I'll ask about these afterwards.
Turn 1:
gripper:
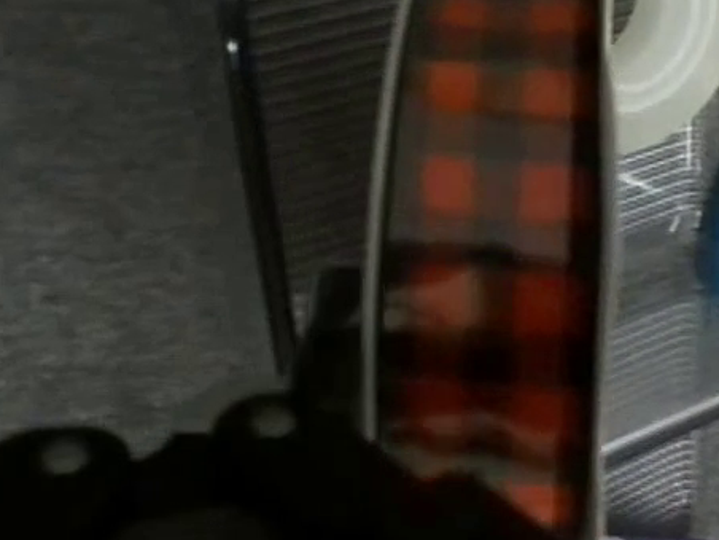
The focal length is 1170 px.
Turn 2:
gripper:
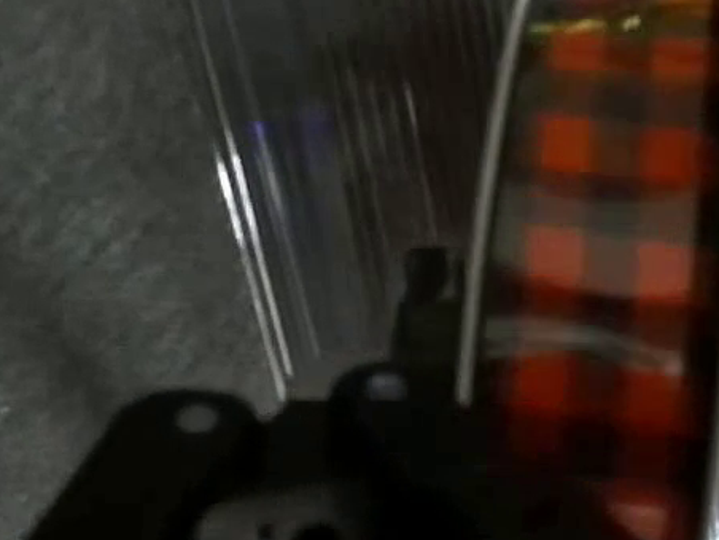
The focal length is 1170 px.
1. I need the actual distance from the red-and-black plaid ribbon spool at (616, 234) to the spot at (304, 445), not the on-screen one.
Estimated: 4.5 centimeters.
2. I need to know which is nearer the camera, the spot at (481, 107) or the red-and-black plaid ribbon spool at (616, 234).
The closer one is the red-and-black plaid ribbon spool at (616, 234).
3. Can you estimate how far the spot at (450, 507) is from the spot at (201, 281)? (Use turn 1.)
Somewhere around 13.7 centimeters.
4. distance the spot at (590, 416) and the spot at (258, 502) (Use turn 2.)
Estimated: 3.9 centimeters.
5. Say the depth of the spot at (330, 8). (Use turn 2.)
Close to 17.9 centimeters.
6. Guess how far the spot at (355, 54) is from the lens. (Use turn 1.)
Close to 21.5 centimeters.
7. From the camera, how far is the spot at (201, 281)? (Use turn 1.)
Estimated at 22.7 centimeters.
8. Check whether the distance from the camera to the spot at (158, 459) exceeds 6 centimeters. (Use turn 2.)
yes
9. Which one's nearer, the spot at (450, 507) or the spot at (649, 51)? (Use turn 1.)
That would be the spot at (450, 507).
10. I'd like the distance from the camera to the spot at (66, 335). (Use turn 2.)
Its depth is about 17.6 centimeters.
